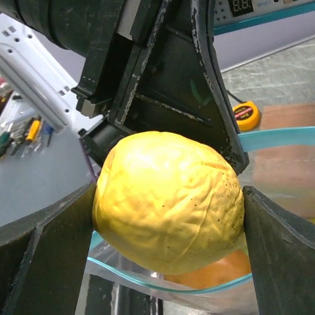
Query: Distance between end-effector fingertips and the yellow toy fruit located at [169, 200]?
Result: 3.4 centimetres
